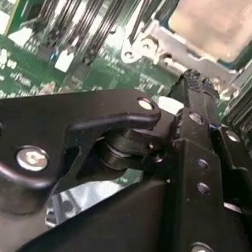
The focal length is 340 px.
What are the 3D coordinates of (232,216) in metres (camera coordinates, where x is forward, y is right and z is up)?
(0.087, 0.028, -0.024)

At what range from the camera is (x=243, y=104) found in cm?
20.0

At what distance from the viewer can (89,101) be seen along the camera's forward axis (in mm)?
101

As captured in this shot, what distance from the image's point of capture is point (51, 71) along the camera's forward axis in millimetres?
205

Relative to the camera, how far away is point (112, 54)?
0.193 metres

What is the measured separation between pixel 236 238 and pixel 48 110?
56mm

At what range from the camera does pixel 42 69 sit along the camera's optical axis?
0.671 ft

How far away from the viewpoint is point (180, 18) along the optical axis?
169mm

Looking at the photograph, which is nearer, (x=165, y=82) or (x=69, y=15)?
(x=69, y=15)

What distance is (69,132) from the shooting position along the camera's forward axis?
0.087 m

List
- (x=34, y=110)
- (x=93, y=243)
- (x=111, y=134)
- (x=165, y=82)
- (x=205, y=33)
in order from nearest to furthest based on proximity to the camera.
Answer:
(x=93, y=243) < (x=34, y=110) < (x=111, y=134) < (x=205, y=33) < (x=165, y=82)

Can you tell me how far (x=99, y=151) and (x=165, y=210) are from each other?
3.9cm

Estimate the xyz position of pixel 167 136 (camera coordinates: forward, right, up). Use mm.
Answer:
(115, 14, -3)

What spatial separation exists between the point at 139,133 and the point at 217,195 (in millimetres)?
38

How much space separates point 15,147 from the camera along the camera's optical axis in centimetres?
7.3

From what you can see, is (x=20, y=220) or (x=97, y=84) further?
(x=97, y=84)

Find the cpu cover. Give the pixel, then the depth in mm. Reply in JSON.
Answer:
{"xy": [163, 39], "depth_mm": 177}

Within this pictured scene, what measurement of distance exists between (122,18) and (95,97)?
0.089 m
